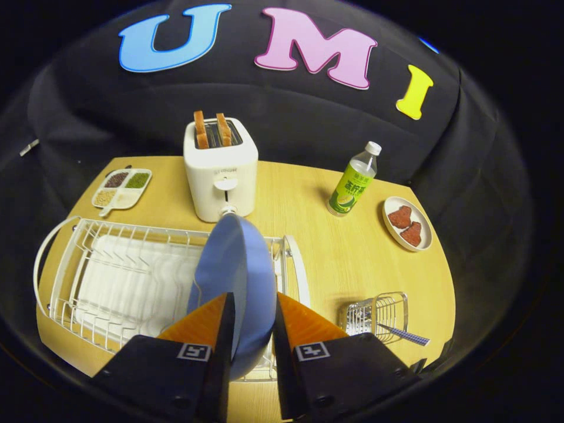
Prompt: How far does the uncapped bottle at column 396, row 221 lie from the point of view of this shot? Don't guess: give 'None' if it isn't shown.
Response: None

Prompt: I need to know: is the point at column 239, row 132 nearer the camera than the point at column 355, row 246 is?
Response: Yes.

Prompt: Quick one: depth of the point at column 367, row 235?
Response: 43.4 cm.

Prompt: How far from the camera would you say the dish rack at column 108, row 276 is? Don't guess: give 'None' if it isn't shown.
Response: 21.5 cm.

